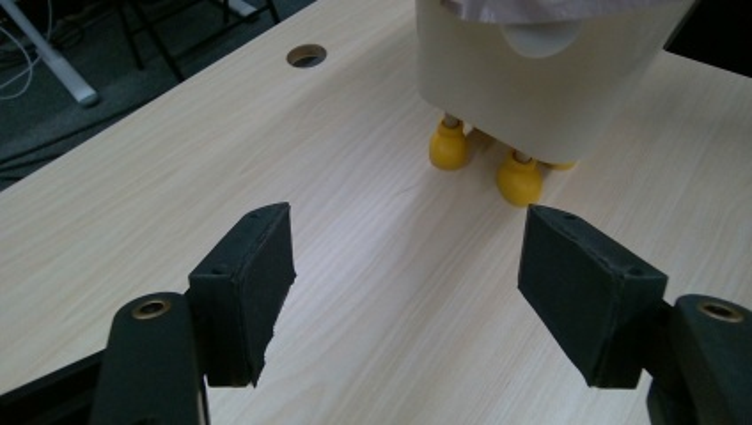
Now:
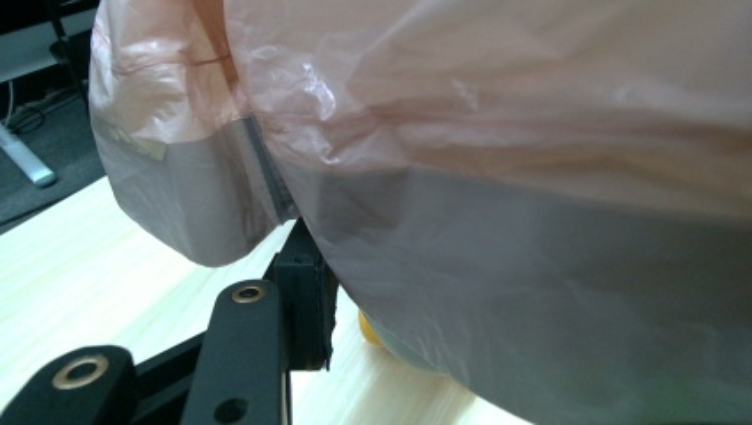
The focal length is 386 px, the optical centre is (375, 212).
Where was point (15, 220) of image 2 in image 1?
[64, 139]
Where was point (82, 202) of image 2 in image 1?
[118, 137]
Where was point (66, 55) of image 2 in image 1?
out of view
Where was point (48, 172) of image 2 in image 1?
[91, 92]
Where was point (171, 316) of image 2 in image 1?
hidden
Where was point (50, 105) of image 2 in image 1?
[89, 19]
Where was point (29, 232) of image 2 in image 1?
[67, 168]
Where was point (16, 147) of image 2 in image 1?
[60, 64]
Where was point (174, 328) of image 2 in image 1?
hidden
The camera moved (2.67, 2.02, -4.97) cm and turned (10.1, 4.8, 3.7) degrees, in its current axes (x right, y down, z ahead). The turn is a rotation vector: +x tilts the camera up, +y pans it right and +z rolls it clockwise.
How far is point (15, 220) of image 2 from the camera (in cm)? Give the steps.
Same point in image 1: (64, 139)
Lens distortion: small
Without the rotation = (64, 139) rotated by (-10.1, -4.8, -3.7) degrees = (9, 227)
Shift in y = 227 - 220 = 7 px, too small to triangulate
Depth: about 131.6 cm
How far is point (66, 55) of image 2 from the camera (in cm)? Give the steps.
Same point in image 1: out of view, so can't triangulate
Depth: about 116.7 cm
